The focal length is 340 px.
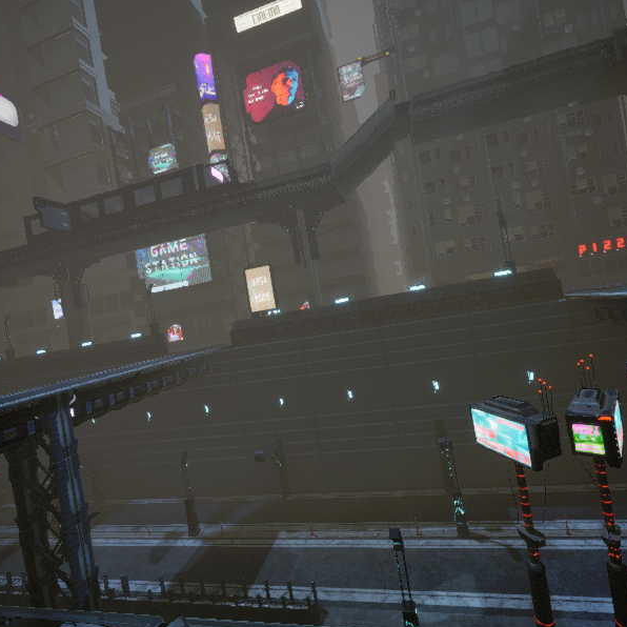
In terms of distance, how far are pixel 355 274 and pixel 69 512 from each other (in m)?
29.2

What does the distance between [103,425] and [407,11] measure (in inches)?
1885

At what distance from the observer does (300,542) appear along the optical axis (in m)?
20.7

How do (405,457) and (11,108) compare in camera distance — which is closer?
(405,457)

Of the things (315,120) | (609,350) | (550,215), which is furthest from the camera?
(315,120)

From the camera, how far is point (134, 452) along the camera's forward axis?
1196 inches

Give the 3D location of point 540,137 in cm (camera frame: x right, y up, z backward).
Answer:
(2124, 1651, -3079)

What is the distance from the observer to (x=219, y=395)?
27.7 metres

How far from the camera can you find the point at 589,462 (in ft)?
69.8

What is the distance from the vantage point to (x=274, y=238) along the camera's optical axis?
1489 inches

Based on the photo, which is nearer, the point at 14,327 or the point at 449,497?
the point at 449,497

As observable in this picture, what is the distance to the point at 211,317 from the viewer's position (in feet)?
130

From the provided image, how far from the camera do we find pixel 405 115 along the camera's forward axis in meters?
24.8

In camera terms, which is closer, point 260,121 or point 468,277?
point 468,277

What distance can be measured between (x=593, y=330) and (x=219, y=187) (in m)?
28.6

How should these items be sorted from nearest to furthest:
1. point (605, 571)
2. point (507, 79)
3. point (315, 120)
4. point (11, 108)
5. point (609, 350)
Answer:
point (605, 571)
point (609, 350)
point (507, 79)
point (315, 120)
point (11, 108)

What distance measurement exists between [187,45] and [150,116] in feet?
29.9

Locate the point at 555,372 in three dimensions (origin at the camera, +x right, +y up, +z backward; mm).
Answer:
(15801, -3850, -21541)

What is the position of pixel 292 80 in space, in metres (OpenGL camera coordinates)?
(-2.05, 23.80, -34.17)

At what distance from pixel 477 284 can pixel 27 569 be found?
2881 centimetres

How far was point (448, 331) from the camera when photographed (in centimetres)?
2292

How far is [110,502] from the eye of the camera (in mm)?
30576

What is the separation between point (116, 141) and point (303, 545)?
60387 millimetres
